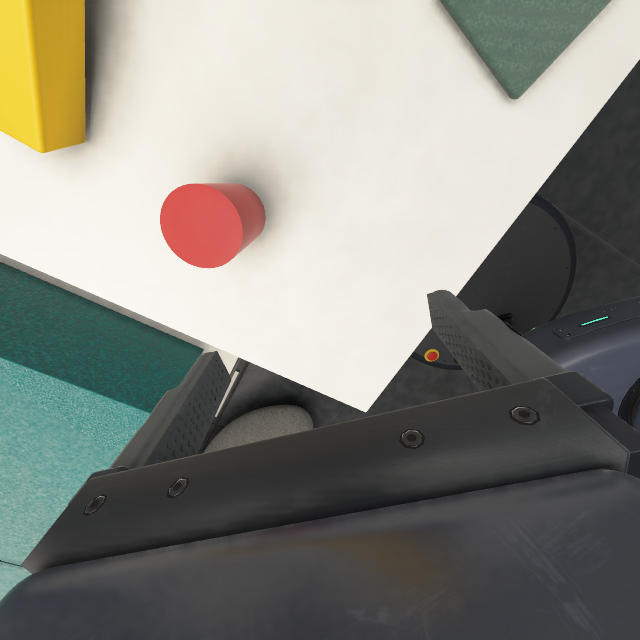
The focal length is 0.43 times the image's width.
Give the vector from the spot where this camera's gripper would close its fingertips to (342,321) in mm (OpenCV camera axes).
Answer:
(26, -8, 204)

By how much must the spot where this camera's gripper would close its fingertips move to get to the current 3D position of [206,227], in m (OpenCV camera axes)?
(-0.085, -0.078, 0.063)

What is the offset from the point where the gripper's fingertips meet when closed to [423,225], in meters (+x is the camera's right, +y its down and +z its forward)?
(0.108, -0.110, 0.157)

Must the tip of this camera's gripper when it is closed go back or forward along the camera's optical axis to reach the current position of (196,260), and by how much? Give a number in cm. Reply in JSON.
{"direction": "forward", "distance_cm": 7.3}

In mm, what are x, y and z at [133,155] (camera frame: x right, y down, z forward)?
(-180, -159, 287)

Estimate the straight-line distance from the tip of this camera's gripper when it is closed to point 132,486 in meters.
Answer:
0.102

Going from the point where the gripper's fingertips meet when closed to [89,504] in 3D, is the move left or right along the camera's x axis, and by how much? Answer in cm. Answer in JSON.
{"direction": "left", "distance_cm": 5.3}

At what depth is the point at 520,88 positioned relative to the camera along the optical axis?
25.4 centimetres

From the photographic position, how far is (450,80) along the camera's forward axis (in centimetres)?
26.2

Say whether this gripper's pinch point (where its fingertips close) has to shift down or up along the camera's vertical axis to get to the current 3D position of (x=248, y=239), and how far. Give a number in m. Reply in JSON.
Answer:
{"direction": "up", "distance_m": 0.077}

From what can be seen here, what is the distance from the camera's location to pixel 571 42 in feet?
0.798

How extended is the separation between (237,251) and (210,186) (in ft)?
0.154

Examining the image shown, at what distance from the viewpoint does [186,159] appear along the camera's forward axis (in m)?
0.288

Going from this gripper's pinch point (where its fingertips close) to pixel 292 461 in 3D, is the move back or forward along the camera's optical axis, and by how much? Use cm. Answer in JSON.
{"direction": "back", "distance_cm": 9.5}

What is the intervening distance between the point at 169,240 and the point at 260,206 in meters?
0.101

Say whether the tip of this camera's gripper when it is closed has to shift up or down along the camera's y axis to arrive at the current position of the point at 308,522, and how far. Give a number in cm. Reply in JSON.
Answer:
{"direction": "down", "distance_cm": 2.4}

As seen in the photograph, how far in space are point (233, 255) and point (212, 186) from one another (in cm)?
4.9

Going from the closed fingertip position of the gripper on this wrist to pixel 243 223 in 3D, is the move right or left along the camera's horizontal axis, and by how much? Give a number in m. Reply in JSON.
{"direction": "left", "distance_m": 0.058}

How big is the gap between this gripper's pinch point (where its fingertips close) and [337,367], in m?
0.239

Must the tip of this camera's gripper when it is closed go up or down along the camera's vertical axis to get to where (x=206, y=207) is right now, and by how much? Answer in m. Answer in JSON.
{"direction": "up", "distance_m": 0.091}
